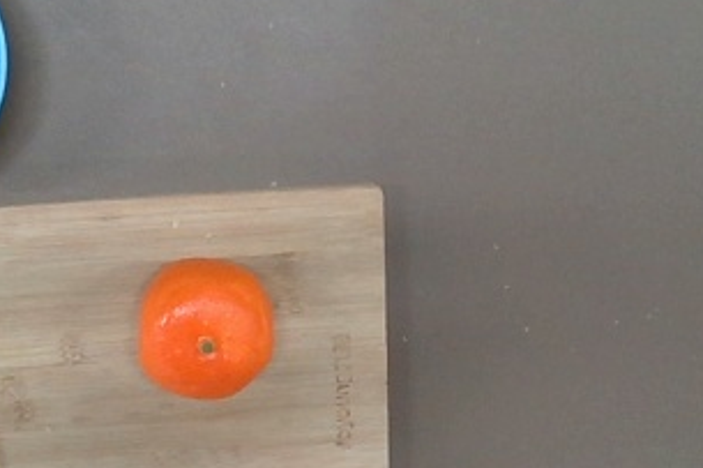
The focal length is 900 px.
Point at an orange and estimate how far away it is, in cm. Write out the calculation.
Position in the image: (206, 323)
Edge pixels: (207, 259), (207, 397)
Span in the image = 397 − 259 = 138 px
Real span ≈ 7.2 cm
Distance from the camera = focal length × real span ÷ span in the image = 900 × 7.2 ÷ 138 = 47.0 cm
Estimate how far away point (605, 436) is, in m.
0.550
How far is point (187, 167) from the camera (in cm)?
49.9
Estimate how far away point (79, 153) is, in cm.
49.3
